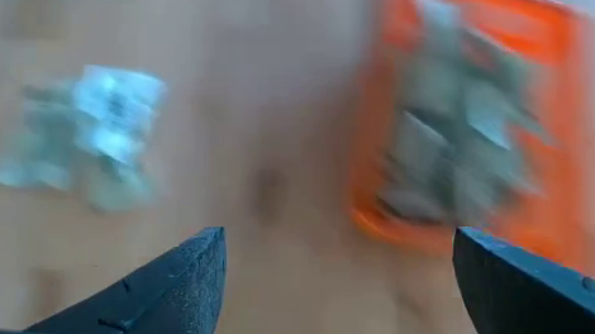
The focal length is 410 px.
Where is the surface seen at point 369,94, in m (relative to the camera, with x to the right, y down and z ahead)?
(0.045, -0.045, 0.257)

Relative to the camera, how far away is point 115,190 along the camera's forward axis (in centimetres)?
21.4

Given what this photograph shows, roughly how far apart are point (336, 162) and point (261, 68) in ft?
0.24

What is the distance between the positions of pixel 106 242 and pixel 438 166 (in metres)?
0.17

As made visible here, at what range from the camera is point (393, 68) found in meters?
0.23

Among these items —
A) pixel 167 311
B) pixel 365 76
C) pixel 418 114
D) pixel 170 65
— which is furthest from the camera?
pixel 365 76

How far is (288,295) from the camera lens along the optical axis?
0.21m

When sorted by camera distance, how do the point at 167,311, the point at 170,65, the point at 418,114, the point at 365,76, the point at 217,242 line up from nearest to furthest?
the point at 167,311
the point at 217,242
the point at 418,114
the point at 170,65
the point at 365,76

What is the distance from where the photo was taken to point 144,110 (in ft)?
0.74

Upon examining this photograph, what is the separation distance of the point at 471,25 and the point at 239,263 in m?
0.19

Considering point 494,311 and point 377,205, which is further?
point 377,205

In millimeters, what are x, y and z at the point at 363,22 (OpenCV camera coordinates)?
(44, -96, 272)

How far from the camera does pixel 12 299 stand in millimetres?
193

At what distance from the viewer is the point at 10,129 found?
213mm

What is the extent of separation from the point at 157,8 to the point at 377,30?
0.14m

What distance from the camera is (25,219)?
0.20 m

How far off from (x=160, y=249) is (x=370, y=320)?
116 mm

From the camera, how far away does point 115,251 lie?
206mm

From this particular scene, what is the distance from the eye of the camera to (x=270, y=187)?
229mm

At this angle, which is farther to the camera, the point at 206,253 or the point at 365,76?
the point at 365,76

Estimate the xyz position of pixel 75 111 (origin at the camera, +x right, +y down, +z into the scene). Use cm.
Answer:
(-11.5, -2.9, 21.5)
